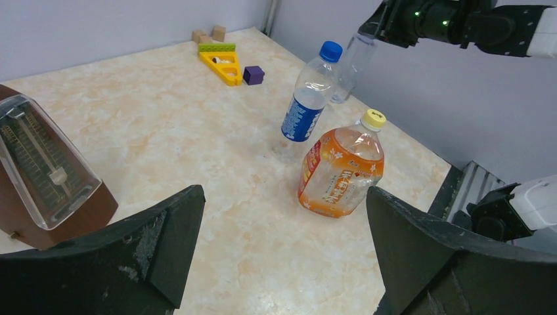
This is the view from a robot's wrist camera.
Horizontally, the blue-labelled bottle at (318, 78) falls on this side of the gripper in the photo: right
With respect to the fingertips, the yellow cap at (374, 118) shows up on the right side of the frame.
